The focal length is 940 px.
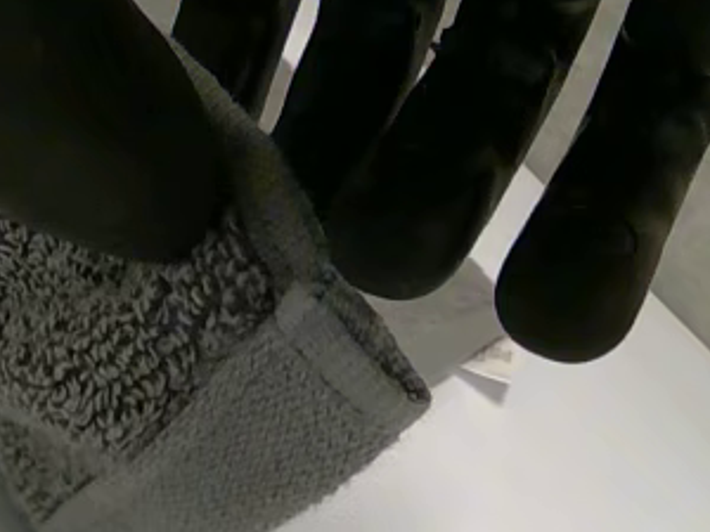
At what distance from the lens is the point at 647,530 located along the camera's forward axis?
0.372 metres

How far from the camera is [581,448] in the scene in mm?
390

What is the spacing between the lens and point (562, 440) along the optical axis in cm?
38.2

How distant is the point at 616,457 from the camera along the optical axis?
1.331ft

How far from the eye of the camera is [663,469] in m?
0.433

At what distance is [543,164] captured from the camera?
2.266 feet

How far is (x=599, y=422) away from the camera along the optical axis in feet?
1.394

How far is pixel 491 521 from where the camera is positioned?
30.1cm

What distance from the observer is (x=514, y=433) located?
36.1 cm
